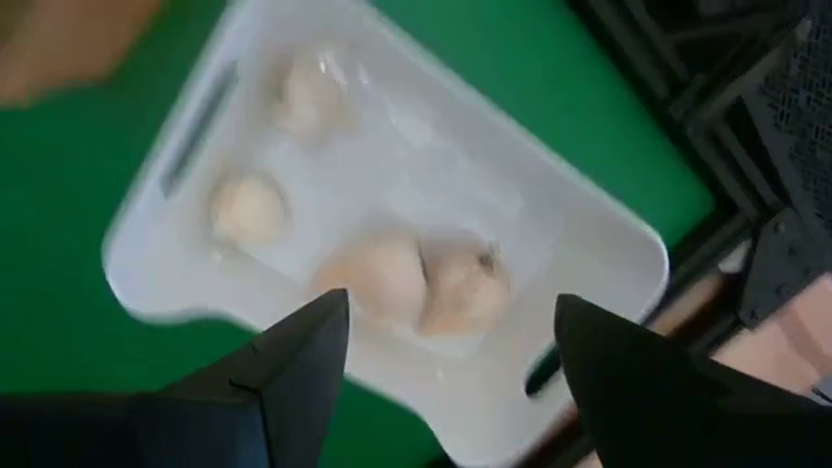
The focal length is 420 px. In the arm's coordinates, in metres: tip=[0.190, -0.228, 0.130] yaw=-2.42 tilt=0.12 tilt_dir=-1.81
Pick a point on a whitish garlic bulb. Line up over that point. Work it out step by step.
Whitish garlic bulb: pixel (466, 273)
Spot straight below the gripper: (412, 203)
Error right in the image ≈ 0.027 m
Error up in the image ≈ -0.034 m
Image right, in the arm's axes = (cos(yaw), sin(yaw)) = (cos(-2.42), sin(-2.42)) = (-0.751, -0.661)
Image up, in the arm's axes = (-sin(yaw), cos(yaw)) = (0.661, -0.751)
Move = error right × image right + error up × image up = 0.027 × (-0.751, -0.661) + (-0.034) × (0.661, -0.751) = (-0.043, 0.008) m
Goal = tip + move = (0.190, -0.228) + (-0.043, 0.008) = (0.147, -0.220) m
Length of the move = √((-0.043)² + 0.008²) = 0.044 m
Lined up to begin with (within 0.02 m)? 0.044 ≥ 0.02, so no
